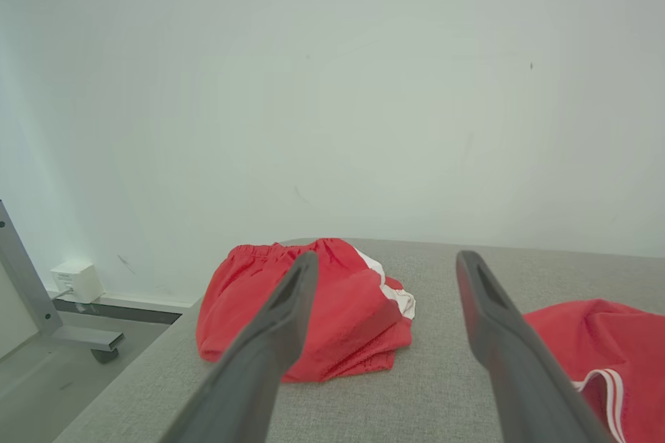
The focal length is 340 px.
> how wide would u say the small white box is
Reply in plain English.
Close to 100 millimeters.
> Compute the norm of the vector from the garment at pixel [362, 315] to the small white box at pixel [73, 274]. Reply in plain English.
The distance is about 887 millimeters.
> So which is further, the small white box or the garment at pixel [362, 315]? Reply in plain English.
It's the small white box.
